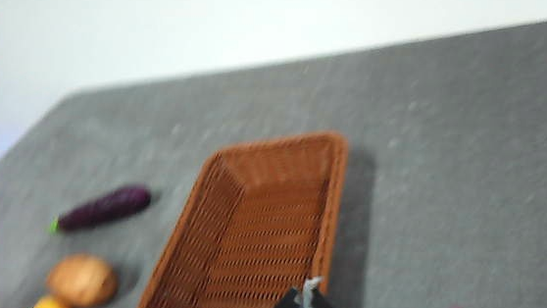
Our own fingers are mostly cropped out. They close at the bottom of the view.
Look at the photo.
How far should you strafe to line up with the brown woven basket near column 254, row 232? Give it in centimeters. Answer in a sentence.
The TCP must translate sideways to align with the brown woven basket near column 254, row 232, by 7 cm left.
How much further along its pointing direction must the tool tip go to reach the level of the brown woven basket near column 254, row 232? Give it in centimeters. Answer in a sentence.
For the fingertips to be even with the brown woven basket near column 254, row 232, the arm must advance 38 cm.
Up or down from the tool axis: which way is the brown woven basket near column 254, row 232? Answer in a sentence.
In the gripper's own frame, the vertical direction toward the brown woven basket near column 254, row 232 is down.
